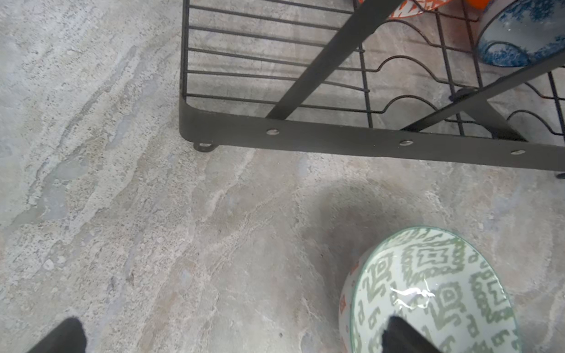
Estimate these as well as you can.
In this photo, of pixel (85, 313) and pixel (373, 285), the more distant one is pixel (373, 285).
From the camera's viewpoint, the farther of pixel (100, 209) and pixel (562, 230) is pixel (562, 230).
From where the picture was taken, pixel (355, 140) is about 219 mm away.
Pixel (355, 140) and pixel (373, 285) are 103 mm apart.
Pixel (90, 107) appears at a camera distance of 201 mm.
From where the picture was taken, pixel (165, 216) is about 209 mm away.
